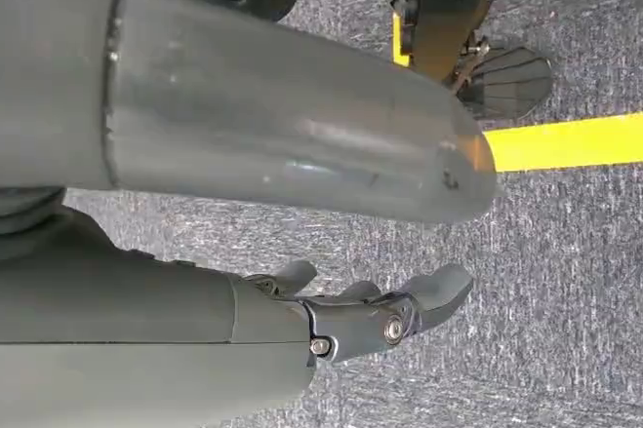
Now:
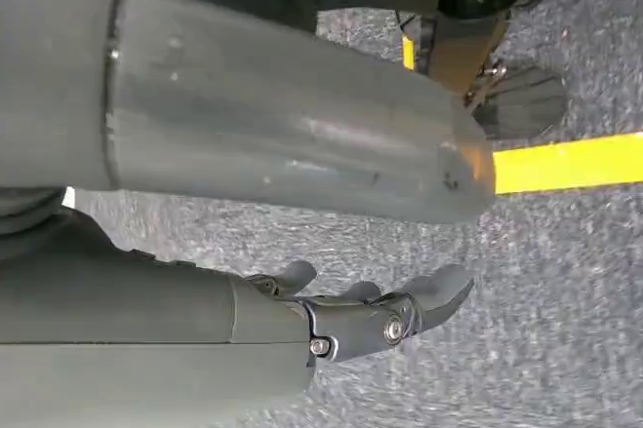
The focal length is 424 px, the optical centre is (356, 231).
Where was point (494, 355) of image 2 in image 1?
[473, 329]
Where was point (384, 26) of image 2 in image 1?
[375, 2]
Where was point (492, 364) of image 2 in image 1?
[472, 337]
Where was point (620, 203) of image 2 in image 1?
[598, 184]
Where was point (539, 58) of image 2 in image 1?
[526, 39]
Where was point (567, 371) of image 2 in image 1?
[541, 346]
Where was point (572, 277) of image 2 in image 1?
[549, 255]
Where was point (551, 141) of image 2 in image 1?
[536, 122]
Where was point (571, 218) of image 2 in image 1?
[551, 198]
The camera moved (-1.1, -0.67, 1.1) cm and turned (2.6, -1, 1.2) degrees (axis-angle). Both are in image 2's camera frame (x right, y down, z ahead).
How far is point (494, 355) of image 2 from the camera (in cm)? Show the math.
Match in image 1: (473, 329)
Lens distortion: small
With the camera's turn undone = (473, 329) rotated by (-2.6, 1, -1.2) degrees = (485, 347)
Parallax in x = 485 - 494 = -9 px, too small to triangulate
Estimated depth ~ 59.8 cm
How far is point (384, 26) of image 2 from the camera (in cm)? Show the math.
Match in image 1: (375, 2)
Lens distortion: small
With the camera's turn undone = (375, 2) rotated by (-2.6, 1, -1.2) degrees = (377, 26)
Parallax in x = 377 - 384 = -7 px, too small to triangulate
Estimated depth ~ 70.9 cm
